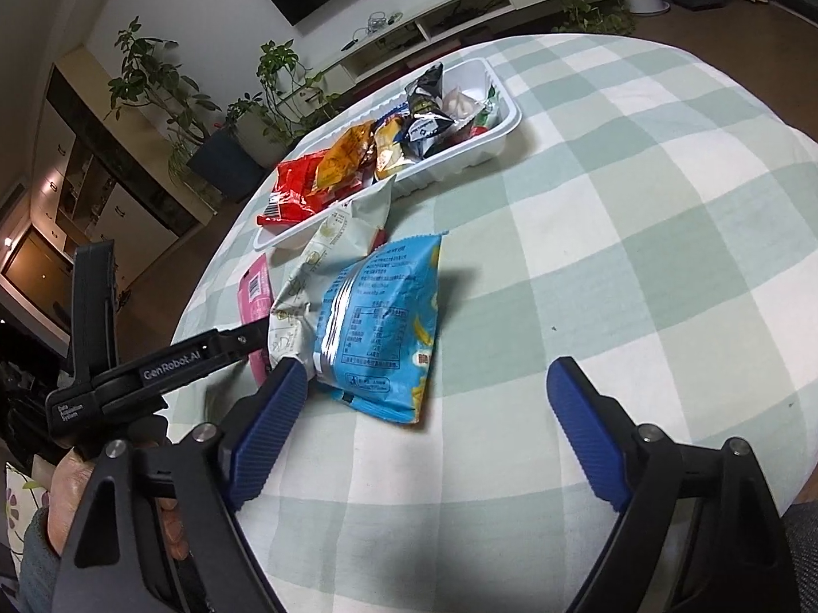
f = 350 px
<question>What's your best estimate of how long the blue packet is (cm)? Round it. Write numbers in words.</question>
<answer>Nine centimetres</answer>
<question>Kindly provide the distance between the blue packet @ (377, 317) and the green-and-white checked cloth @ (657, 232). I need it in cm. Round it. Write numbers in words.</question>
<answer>Fifteen centimetres</answer>
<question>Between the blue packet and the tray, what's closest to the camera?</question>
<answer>The blue packet</answer>
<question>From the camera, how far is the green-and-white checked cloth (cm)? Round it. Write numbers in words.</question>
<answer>Fifteen centimetres</answer>
